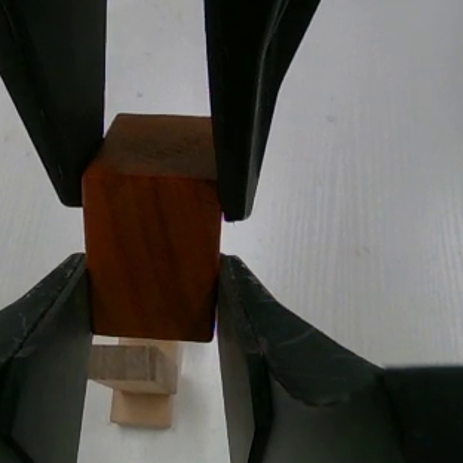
What does the orange block measure across? No need to be exact. Tell me briefly.
Probably around 3 centimeters.
Tell me how far into the scene the orange block sits, measured from the camera. No need to be exact. Tell me briefly.
I'd say 12 centimeters.
Give an estimate of the overall length of the orange block. No need to be exact. Tell me briefly.
Somewhere around 6 centimeters.
